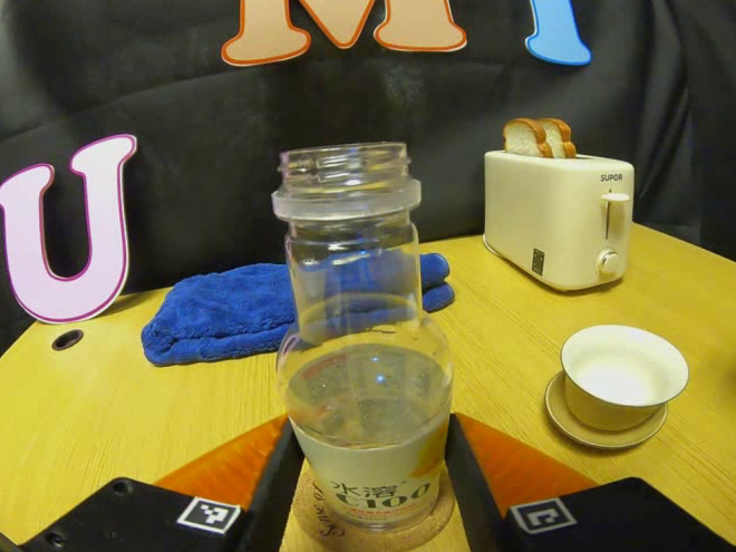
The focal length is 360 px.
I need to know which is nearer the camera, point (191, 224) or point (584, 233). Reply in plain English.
The nearer one is point (584, 233).
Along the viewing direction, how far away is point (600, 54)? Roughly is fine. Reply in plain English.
0.41 metres.
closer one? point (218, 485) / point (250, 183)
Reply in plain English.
Point (218, 485) is closer to the camera.
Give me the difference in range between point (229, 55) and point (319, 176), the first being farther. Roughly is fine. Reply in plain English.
By about 0.27 metres.
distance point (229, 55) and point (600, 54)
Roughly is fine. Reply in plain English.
Best guess: 0.61 metres.
